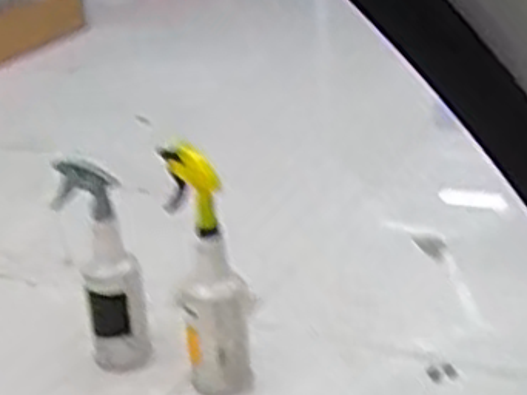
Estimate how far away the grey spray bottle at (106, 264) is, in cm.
150.7
